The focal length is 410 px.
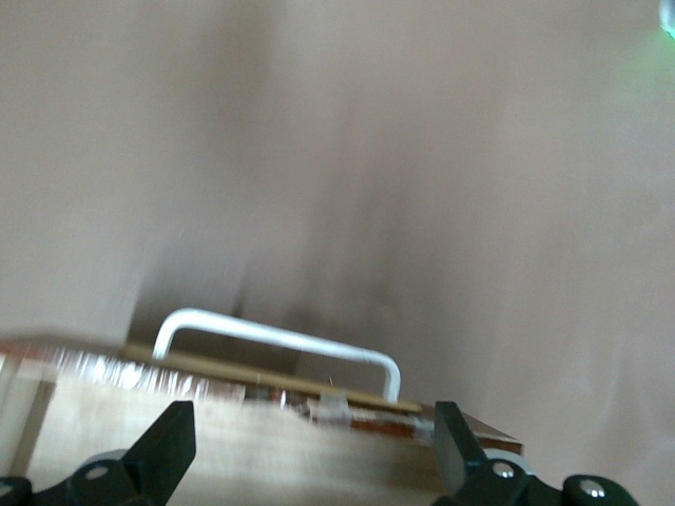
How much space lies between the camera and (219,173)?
0.423 m

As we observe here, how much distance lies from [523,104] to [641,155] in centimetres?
18.7

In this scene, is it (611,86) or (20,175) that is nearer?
(20,175)

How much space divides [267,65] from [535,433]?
1.705ft

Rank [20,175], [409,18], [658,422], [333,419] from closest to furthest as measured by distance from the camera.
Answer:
1. [333,419]
2. [20,175]
3. [409,18]
4. [658,422]

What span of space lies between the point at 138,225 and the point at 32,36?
20.9 cm

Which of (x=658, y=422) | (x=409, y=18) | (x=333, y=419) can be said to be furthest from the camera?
(x=658, y=422)

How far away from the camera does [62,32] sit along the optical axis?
15.81 inches

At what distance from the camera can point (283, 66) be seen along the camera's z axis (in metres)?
0.445

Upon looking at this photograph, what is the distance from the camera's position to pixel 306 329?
1.415ft

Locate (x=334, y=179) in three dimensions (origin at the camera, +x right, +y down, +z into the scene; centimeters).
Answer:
(-0.7, -8.5, 44.9)

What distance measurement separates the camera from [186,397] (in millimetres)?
235

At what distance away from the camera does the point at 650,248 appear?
1.752ft

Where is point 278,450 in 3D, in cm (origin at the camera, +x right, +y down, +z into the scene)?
(-4.3, 13.3, 28.0)

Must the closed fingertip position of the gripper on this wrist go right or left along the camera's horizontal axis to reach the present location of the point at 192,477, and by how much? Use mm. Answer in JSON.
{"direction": "left", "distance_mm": 88}

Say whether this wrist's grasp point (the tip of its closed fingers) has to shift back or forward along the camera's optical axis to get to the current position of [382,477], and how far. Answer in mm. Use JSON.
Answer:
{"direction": "forward", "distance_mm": 131}

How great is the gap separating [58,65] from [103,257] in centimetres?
19.5

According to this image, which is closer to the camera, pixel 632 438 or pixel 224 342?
pixel 224 342

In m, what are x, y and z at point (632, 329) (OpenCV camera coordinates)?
(0.373, 0.092, 0.518)

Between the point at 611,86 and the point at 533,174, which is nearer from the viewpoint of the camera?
the point at 533,174

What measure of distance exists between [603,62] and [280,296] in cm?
52.5

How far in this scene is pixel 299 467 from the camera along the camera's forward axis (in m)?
0.283

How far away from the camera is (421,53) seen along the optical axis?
0.481m

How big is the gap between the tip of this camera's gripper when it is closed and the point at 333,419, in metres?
0.103

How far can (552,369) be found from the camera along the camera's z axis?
49.0cm

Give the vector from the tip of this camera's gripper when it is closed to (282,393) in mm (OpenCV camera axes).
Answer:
(-26, 23, 91)

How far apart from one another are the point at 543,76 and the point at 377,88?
227 millimetres
